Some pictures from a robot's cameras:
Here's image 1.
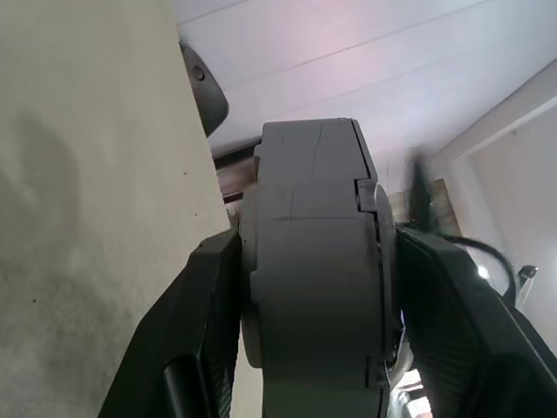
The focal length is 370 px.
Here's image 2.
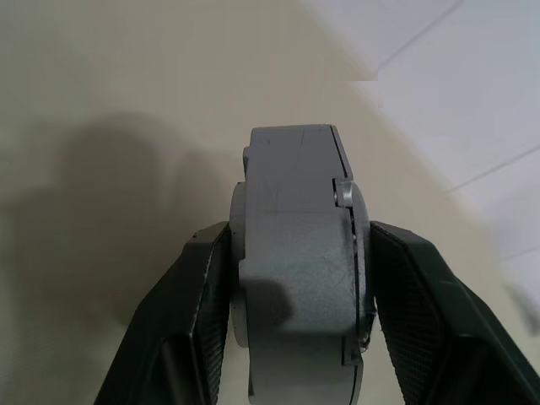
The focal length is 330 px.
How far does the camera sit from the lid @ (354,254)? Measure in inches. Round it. It's roughly 3 inches from the lens.
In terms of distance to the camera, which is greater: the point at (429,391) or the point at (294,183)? I think the point at (294,183).
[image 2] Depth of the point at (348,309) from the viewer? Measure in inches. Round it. Around 3 inches.
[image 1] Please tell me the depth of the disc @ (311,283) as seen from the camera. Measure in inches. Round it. It's 3 inches away.
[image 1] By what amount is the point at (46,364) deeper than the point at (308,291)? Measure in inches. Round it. Approximately 3 inches.
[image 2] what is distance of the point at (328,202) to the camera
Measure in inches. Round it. Roughly 3 inches from the viewpoint.
